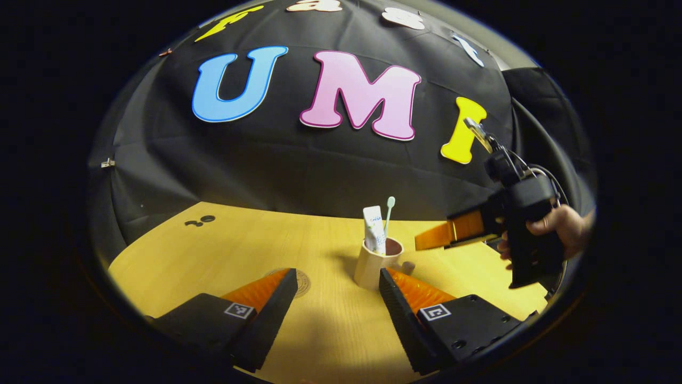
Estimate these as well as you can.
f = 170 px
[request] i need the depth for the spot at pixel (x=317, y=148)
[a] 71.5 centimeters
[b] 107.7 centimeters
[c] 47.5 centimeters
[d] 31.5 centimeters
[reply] c
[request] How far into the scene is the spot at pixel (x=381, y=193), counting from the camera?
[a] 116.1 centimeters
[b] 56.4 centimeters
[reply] b
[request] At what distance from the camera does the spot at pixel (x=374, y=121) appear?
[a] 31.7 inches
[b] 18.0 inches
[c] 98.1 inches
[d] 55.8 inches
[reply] b
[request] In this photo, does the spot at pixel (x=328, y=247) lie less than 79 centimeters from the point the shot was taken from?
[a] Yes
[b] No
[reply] a
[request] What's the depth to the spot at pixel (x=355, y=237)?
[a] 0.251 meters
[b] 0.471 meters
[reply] b
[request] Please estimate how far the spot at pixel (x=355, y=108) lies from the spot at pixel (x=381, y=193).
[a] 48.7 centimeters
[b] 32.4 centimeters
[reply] b
